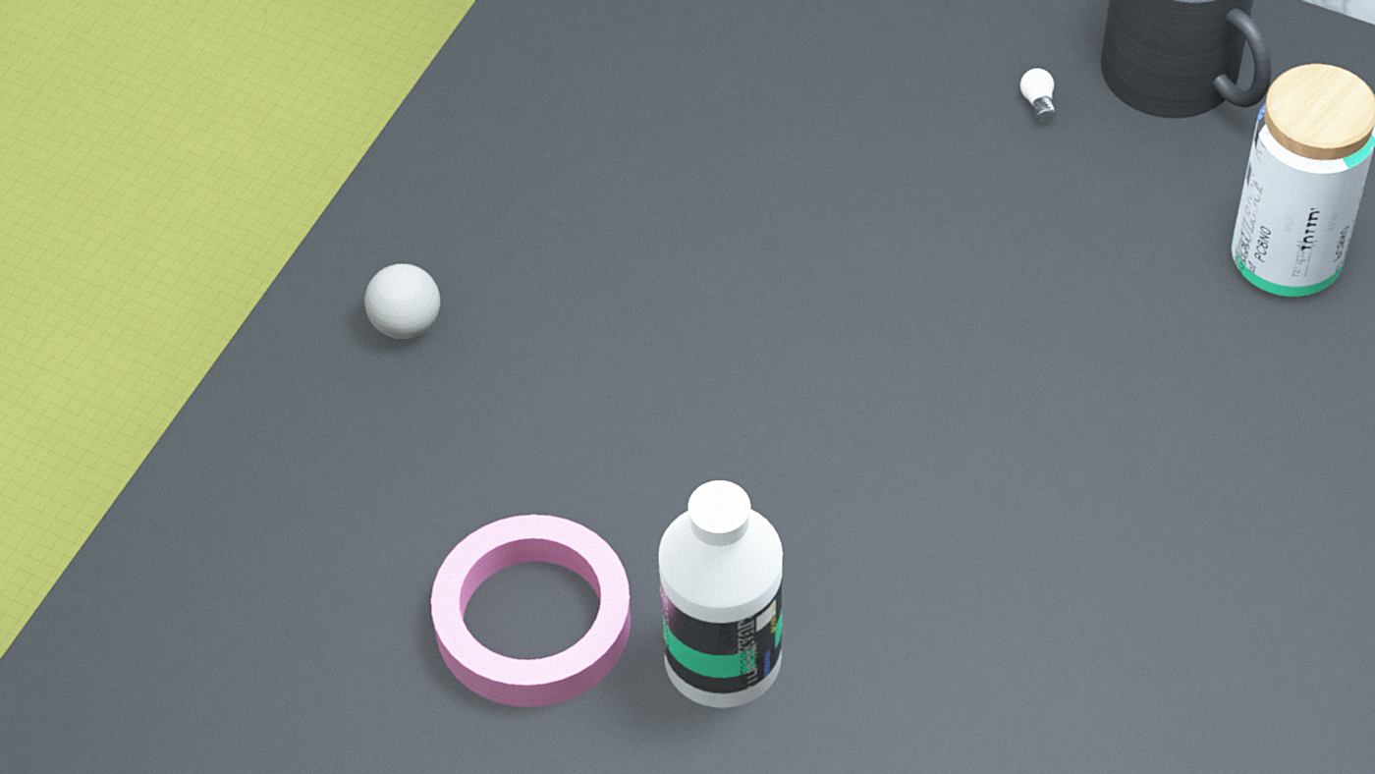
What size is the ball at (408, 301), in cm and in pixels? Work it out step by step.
Physical size ≈ 4.2 cm
Opposite edges: (364, 301), (439, 301)
Size in pixels = 439 - 364 = 75 px
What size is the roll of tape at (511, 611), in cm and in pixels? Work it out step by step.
Physical size ≈ 10.4 cm
Opposite edges: (432, 611), (629, 611)
Size in pixels = 629 - 432 = 197 px
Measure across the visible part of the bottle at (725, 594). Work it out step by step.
Physical size ≈ 6.0 cm
Opposite edges: (661, 594), (781, 594)
Size in pixels = 781 - 661 = 120 px
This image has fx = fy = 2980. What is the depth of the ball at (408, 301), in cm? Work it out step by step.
Depth = focal length * physical size / size in pixels = 2980 * 4.2 / 75 = 166.9 cm
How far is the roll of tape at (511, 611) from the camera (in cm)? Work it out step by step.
Depth = focal length * physical size / size in pixels = 2980 * 10.4 / 197 = 157.3 cm
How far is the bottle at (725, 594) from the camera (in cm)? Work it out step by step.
Depth = focal length * physical size / size in pixels = 2980 * 6.0 / 120 = 149.0 cm
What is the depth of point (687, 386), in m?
1.688
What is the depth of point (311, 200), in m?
2.653
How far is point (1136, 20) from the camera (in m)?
1.741
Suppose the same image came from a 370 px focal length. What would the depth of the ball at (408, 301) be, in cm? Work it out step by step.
Depth = focal length * physical size / size in pixels = 370 * 4.2 / 75 = 20.7 cm
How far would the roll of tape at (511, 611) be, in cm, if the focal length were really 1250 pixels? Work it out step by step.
Depth = focal length * physical size / size in pixels = 1250 * 10.4 / 197 = 66.0 cm
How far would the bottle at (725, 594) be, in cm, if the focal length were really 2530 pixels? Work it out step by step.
Depth = focal length * physical size / size in pixels = 2530 * 6.0 / 120 = 126.5 cm
